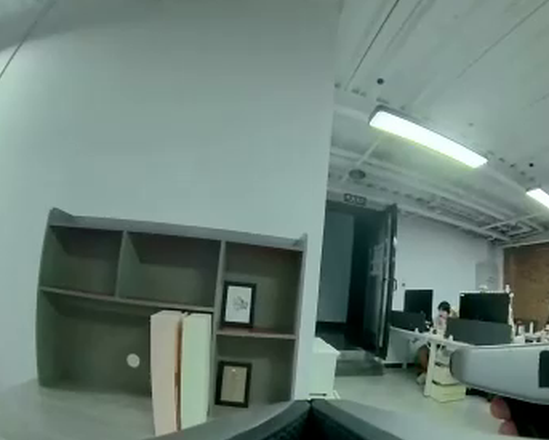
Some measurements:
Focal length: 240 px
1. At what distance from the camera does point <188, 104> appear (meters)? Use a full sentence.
The z-distance from the camera to point <188, 104> is 0.987 m.
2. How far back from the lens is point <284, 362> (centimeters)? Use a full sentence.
Measured from the camera, point <284, 362> is 75.4 cm away.
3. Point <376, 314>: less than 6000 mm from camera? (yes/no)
Yes.
